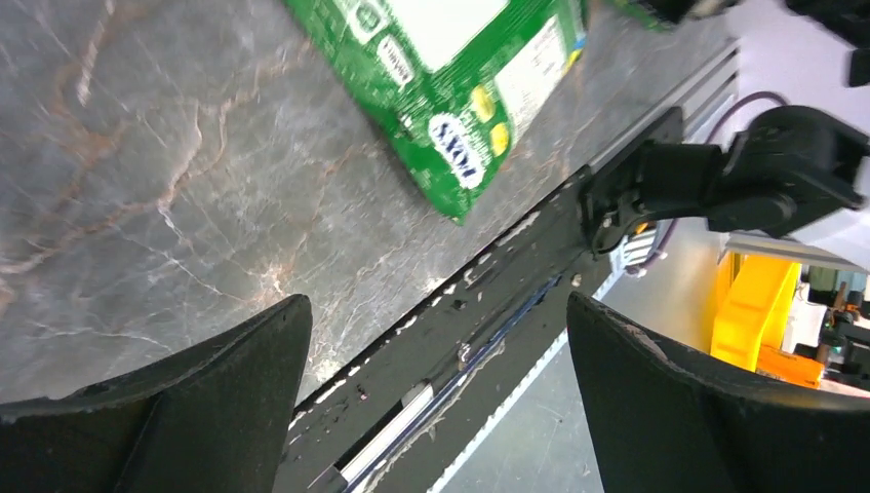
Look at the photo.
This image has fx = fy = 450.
1. Compute the depth of the green bag near (451, 66) in camera coordinates.
Approx. 0.211 m.
2. Does the ray from the fingers go within 0.0093 m of the green bag near (451, 66)?
No.
